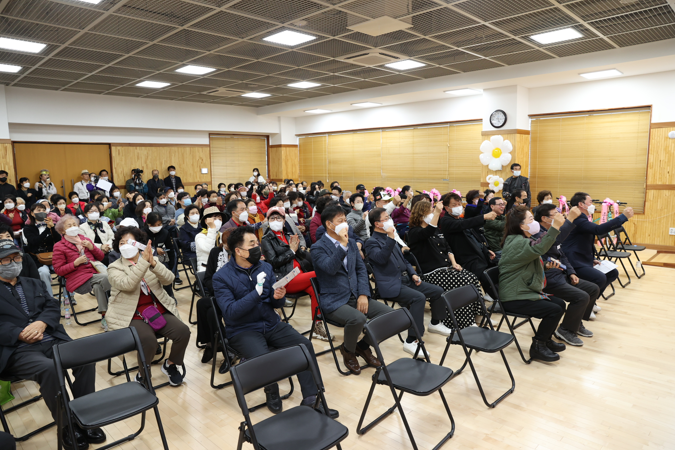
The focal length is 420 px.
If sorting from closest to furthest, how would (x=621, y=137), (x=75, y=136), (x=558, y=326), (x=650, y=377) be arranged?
1. (x=650, y=377)
2. (x=558, y=326)
3. (x=621, y=137)
4. (x=75, y=136)

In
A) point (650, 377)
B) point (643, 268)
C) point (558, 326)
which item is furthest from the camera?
point (643, 268)

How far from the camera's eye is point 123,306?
345cm

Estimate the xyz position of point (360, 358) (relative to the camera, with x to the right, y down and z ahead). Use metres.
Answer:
(0.22, 1.27, 4.01)

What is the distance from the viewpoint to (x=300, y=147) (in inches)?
615

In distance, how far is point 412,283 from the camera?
4.38 meters

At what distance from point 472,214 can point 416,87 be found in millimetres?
5455

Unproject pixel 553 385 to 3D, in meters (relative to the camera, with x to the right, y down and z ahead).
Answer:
(1.76, 1.32, 3.46)

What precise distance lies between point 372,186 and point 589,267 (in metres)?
9.14

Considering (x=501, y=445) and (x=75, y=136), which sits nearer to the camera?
(x=501, y=445)

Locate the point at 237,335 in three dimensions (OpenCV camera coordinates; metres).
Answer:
(-0.75, 0.82, 3.14)

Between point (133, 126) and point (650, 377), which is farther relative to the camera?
point (133, 126)

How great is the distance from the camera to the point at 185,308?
5.52 m

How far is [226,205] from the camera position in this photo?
659cm

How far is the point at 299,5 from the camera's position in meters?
5.07

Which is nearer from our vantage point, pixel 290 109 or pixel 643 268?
pixel 643 268

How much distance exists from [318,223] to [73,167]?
8.71 m

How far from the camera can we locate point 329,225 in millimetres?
3742

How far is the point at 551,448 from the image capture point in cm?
269

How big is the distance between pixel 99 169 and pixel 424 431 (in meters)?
11.9

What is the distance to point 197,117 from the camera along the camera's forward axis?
13.1 meters

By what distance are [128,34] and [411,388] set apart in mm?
6154

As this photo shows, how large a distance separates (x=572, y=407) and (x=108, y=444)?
330cm
